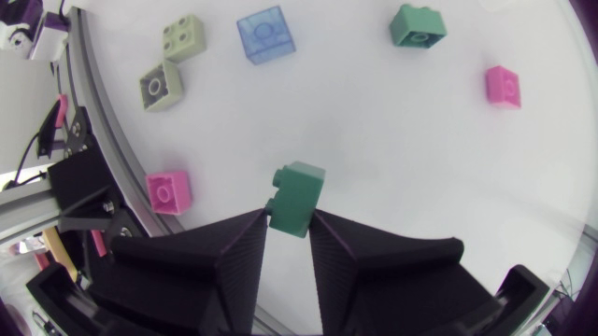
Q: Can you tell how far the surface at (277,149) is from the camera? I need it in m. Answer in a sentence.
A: The range from the camera to the surface at (277,149) is 0.150 m.
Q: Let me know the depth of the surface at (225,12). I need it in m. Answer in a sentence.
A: Along the camera's viewing axis, the surface at (225,12) is 0.142 m out.
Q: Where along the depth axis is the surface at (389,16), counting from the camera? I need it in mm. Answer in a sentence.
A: From where the picture was taken, the surface at (389,16) is about 125 mm away.
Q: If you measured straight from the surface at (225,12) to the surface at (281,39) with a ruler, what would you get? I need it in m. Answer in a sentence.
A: The vector from the surface at (225,12) to the surface at (281,39) has a length of 0.072 m.
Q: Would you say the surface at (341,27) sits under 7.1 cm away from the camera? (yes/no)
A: No.
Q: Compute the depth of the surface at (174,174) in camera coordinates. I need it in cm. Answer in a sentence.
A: The camera sees the surface at (174,174) at a depth of 14.4 cm.
